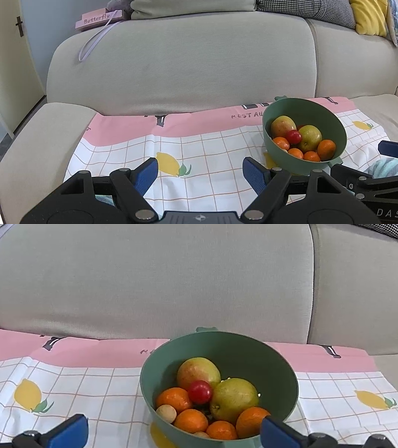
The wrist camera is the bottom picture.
How much is the width of the red tomato at (200, 391)?
Answer: roughly 3.2 cm
distance camera the checked cloth at (105, 428)
Answer: roughly 35.8 cm
